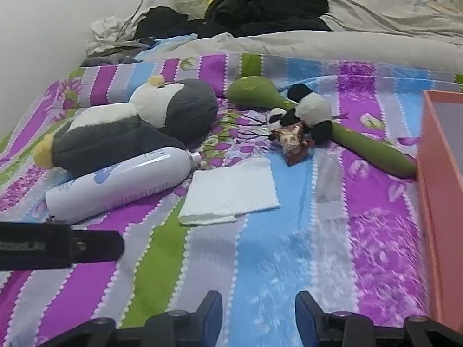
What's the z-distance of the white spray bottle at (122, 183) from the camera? About 17.9 inches
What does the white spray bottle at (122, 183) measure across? About 2.3 inches
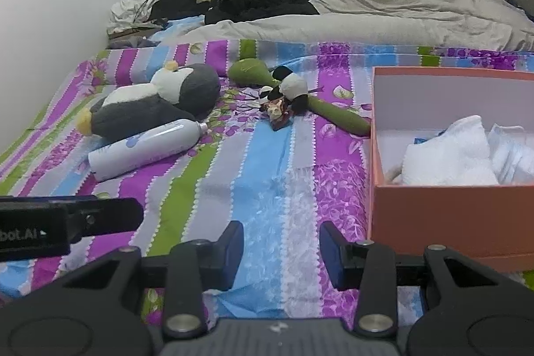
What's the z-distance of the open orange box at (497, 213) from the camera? About 9.5 inches
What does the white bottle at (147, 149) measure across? About 2.4 inches
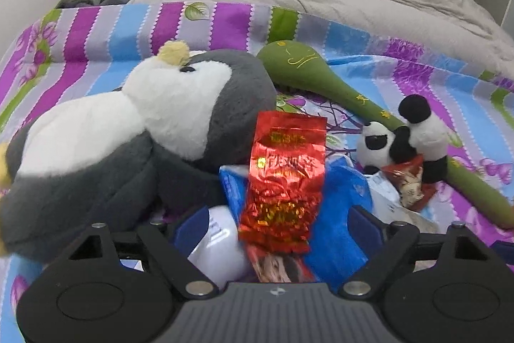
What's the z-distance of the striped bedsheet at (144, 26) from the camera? About 15.9 inches
